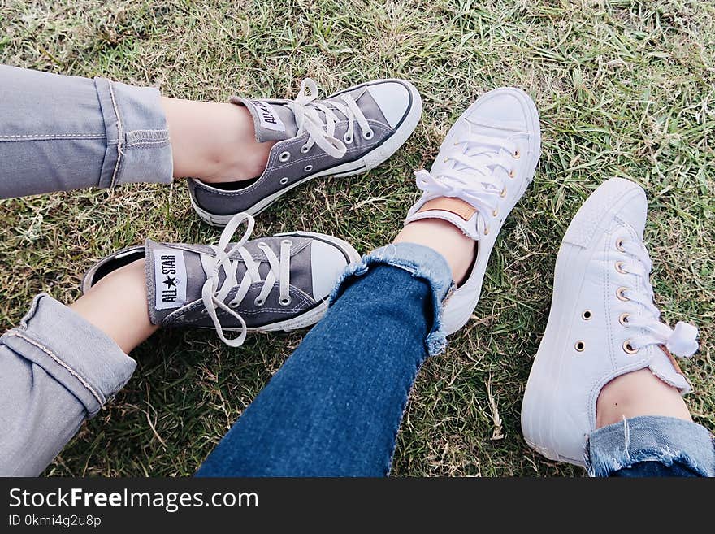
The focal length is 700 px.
Q1. In this picture, how far from the camera is the white canvas sneaker at pixel (597, 324)? Roughly is fine. Answer in a sentence.
A1. In this image, the depth of the white canvas sneaker at pixel (597, 324) is roughly 630 millimeters.

Q2. How far off is the gray canvas sneaker at pixel (236, 280) from whoever took this picture? Roughly is fine. Answer in a sentence.
A2. The gray canvas sneaker at pixel (236, 280) appears at a camera distance of 633 millimeters.

Q3. How far does the white rubber sole at pixel (565, 314) lie from the point of view of this shot? Roughly is fine. Answer in a sentence.
A3. From the lens, the white rubber sole at pixel (565, 314) is about 639 millimeters away.

Q4. From where this photo was taken, how far away is the spot at (191, 232)? Roughly is fine. Answer in a sentence.
A4. The camera sees the spot at (191, 232) at a depth of 688 millimeters.

Q5. How far would I have to move to get from the gray canvas sneaker at pixel (236, 280) to the white canvas sneaker at pixel (597, 324) in a straight line? Roughly is fine. Answer in a sentence.
A5. A straight line from the gray canvas sneaker at pixel (236, 280) to the white canvas sneaker at pixel (597, 324) would be 330 millimeters long.

Q6. From this vantage point, how far off is the spot at (141, 431)? Roughly is fine. Answer in a sentence.
A6. The camera is separated from the spot at (141, 431) by 663 millimeters.

